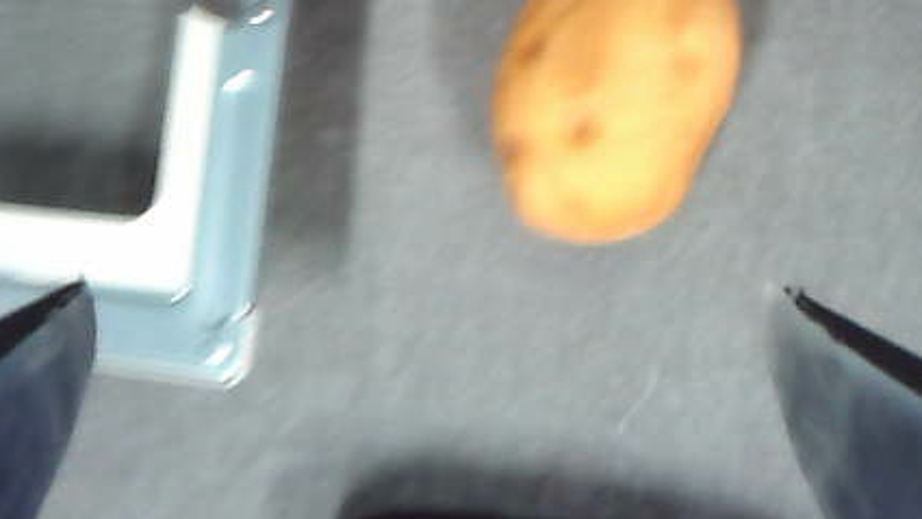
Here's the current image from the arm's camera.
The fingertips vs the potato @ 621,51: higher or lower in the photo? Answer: In the photo, the fingertips appear lower than the potato @ 621,51.
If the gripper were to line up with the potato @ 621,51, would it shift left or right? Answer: I'm going with right.
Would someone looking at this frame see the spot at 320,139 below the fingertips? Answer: No.
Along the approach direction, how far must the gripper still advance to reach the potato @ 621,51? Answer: Around 13.0 centimetres to go.
